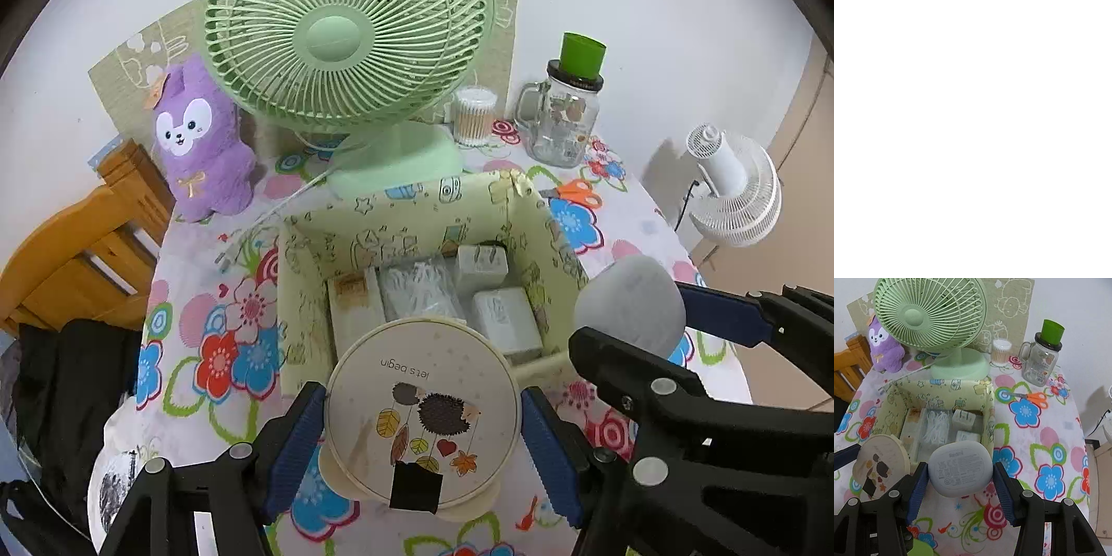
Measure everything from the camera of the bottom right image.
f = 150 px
Where along the depth axis is pixel [969, 346], counting from the camera? A rough figure will do. Don't use digits.
forty-five centimetres
What depth would a depth sensor at the camera report for the grey rounded earbud case at pixel [960, 467]? A rough figure will do. Don't use digits.
ten centimetres
the depth at the tin at pixel [880, 458]? A rough figure will do. Don't use digits.
thirteen centimetres
Depth-wise, pixel [1001, 390] or pixel [918, 533]: which comes first?
pixel [918, 533]
Depth of pixel [880, 419] from the viewer? A rough figure will do. Don't use digits.
twenty-one centimetres
